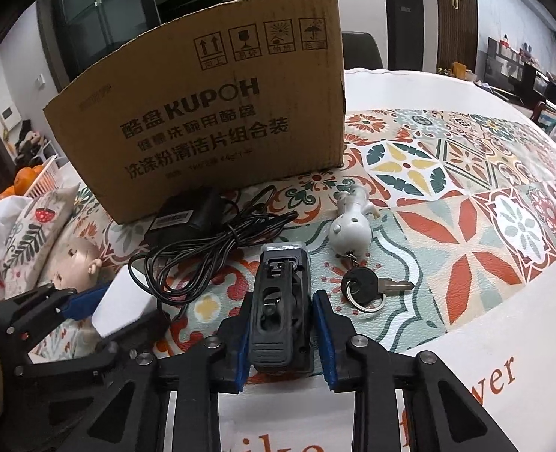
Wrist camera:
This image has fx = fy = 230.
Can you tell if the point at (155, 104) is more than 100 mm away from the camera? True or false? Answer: True
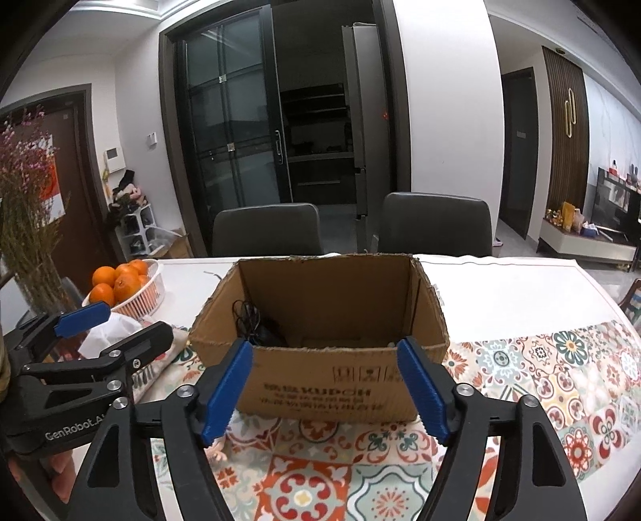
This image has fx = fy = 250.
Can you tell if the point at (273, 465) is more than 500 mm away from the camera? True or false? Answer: False
